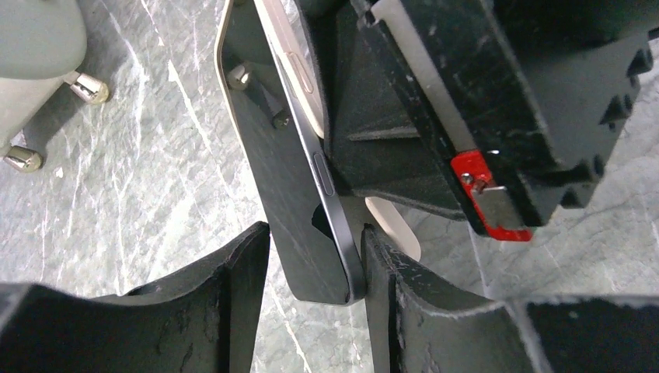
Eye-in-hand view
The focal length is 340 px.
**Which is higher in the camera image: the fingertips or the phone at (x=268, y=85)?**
The phone at (x=268, y=85)

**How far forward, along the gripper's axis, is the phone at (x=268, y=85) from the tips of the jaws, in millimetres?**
Roughly 47 mm

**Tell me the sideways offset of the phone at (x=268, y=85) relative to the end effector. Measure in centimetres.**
Left: 2.1 cm

